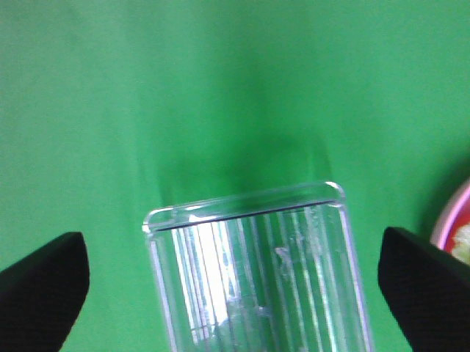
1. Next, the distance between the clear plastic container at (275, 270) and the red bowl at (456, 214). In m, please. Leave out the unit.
0.137
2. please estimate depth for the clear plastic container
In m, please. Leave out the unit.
0.289
